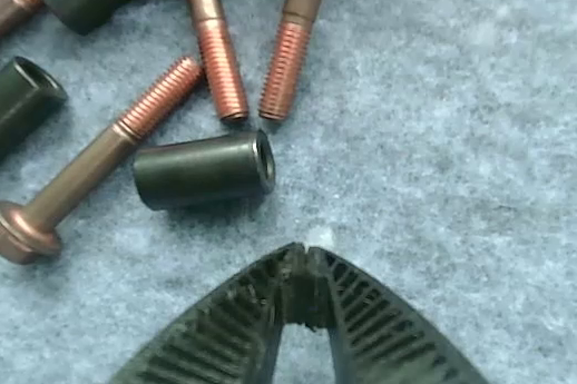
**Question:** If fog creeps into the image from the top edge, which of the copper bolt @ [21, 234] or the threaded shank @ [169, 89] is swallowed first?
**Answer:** the threaded shank

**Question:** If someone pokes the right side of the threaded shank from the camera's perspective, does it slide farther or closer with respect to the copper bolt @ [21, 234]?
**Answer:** closer

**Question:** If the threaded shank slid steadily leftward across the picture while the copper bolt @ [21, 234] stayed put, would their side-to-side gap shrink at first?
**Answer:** yes

